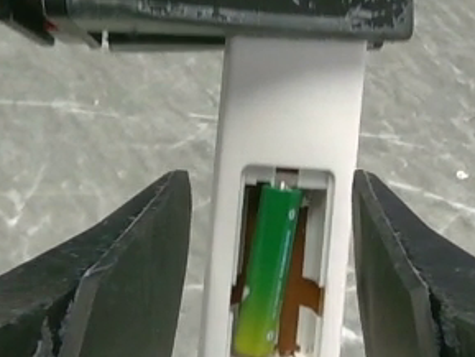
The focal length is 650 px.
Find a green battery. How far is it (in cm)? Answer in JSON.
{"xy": [255, 339], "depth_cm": 16.2}
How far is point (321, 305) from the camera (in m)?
0.169
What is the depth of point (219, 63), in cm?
49.9
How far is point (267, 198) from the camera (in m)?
0.163
